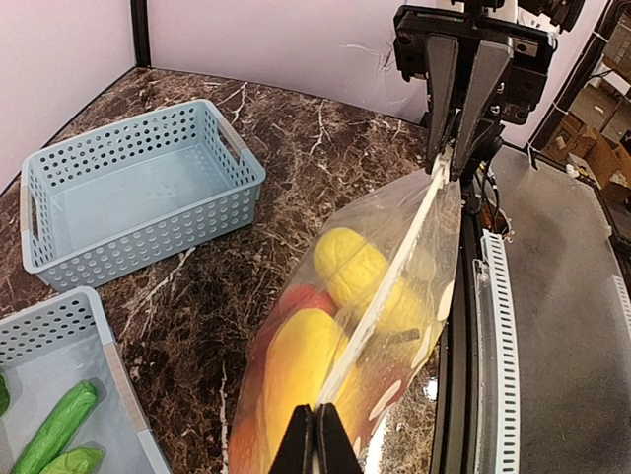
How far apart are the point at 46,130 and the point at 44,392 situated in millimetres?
489

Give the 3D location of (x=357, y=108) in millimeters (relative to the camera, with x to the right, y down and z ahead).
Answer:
(105, -273, 670)

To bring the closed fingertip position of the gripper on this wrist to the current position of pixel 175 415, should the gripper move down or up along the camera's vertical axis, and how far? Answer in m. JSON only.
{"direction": "down", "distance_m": 0.121}

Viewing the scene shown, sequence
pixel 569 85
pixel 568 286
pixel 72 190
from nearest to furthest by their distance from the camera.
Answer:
pixel 72 190, pixel 568 286, pixel 569 85

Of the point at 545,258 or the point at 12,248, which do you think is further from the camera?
the point at 545,258

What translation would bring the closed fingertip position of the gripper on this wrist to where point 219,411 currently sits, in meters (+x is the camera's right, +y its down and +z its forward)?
(-0.090, 0.117, 0.207)

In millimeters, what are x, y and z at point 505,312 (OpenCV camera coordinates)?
(282, 105, 418)

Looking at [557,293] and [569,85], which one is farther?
[569,85]

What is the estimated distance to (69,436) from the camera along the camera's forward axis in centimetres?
23.4

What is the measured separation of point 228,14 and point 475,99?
687 mm

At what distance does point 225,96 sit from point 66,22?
0.373 metres

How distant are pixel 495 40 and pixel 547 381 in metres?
0.440

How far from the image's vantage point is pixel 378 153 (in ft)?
1.920

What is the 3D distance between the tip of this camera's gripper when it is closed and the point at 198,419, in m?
0.259

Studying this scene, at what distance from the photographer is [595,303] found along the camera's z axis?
45.5cm

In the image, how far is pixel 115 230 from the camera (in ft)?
1.316

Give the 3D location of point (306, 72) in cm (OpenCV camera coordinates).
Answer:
(-0.2, -37.6, 70.6)

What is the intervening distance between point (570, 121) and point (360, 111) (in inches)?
107.13

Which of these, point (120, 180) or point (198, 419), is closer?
point (198, 419)

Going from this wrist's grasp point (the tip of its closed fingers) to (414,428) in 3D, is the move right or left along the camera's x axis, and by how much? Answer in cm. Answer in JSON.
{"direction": "right", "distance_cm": 11.3}

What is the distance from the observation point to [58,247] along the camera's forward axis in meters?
0.365

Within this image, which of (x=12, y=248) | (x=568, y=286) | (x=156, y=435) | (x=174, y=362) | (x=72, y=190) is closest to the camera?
(x=156, y=435)

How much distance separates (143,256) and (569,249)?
722 mm

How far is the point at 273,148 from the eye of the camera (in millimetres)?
549

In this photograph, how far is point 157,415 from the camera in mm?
285

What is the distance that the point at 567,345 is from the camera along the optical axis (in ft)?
1.300

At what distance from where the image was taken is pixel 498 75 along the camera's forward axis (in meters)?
0.144
